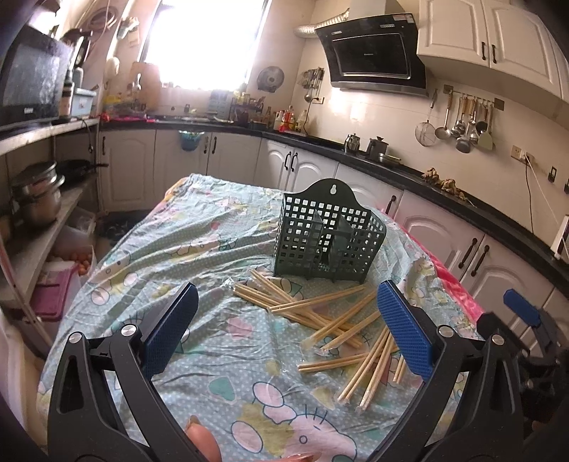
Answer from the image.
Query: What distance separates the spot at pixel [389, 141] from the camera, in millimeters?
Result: 1339 millimeters
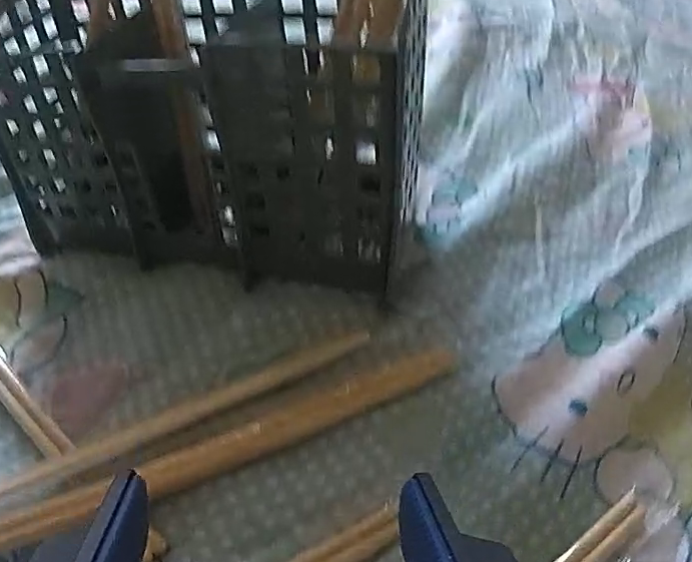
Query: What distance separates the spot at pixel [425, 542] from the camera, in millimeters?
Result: 99 millimeters
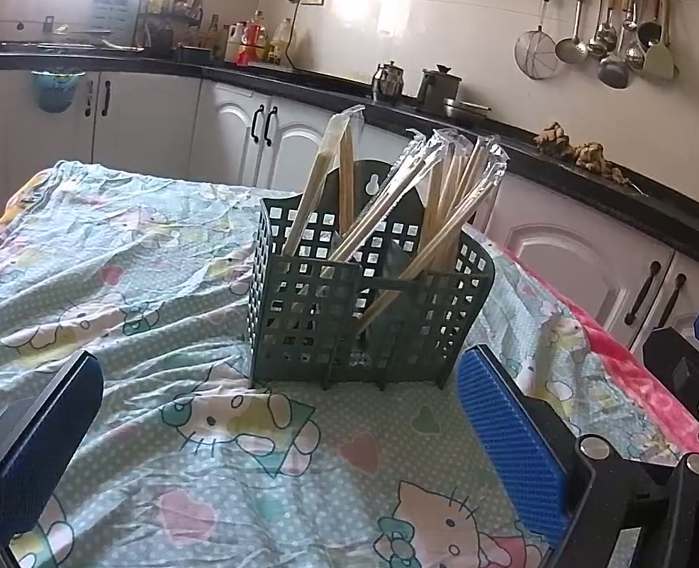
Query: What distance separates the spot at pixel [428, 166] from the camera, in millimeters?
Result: 274 millimeters
